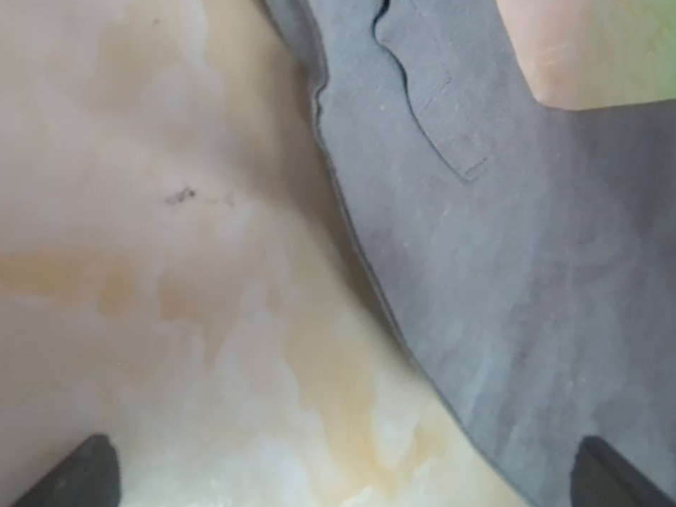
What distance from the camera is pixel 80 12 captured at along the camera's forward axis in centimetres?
9.2

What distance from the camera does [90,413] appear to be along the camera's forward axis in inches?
3.91

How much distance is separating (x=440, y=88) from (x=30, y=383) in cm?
13.2

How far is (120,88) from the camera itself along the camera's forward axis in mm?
98

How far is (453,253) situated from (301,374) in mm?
66

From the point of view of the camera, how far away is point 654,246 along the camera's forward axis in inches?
7.22

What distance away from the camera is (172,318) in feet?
0.36

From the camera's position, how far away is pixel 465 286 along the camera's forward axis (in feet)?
0.56

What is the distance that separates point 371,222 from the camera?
0.14 meters

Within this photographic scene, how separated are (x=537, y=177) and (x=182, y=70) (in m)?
0.15

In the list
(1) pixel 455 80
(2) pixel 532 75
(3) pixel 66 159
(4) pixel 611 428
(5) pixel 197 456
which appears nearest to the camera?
(3) pixel 66 159

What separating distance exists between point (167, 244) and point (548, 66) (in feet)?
0.64

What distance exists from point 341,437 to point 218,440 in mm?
40

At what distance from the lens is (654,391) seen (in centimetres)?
17.8

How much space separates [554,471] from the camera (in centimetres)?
18.4

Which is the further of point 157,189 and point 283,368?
point 283,368

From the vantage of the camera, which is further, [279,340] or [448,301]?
[448,301]

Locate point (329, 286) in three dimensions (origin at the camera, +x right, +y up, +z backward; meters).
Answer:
(-0.002, -0.008, -0.136)

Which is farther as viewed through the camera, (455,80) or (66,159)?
(455,80)

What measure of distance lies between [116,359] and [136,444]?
1.8 cm

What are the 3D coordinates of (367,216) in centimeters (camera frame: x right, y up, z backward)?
(0.8, 1.1, -13.8)

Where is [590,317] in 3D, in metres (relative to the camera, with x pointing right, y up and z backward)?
(0.098, -0.022, -0.189)

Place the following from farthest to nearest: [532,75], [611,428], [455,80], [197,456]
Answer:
[532,75] → [611,428] → [455,80] → [197,456]
